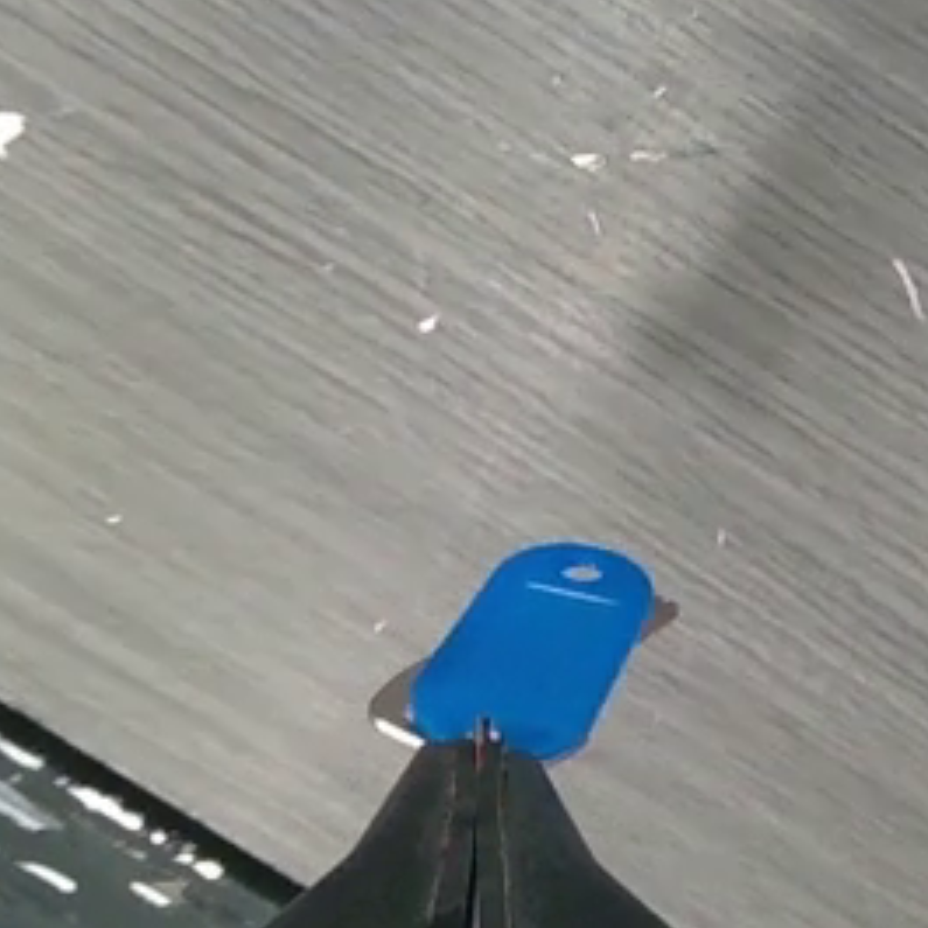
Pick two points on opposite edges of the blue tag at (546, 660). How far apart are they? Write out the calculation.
Physical span ≈ 2.0 cm
Edge pixels: (463, 614), (607, 694)
Span in pixels = √((607 - 463)² + (694 - 614)²) = 165 px
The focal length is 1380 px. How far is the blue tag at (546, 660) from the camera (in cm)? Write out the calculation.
Distance from the camera = focal length × physical span / span in pixels = 1380 × 2.0 / 165 = 16.7 cm
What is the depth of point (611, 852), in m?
0.275
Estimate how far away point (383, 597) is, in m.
0.258
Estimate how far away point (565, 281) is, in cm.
21.9
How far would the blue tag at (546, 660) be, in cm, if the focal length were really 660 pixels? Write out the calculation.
Distance from the camera = focal length × physical span / span in pixels = 660 × 2.0 / 165 = 8.0 cm
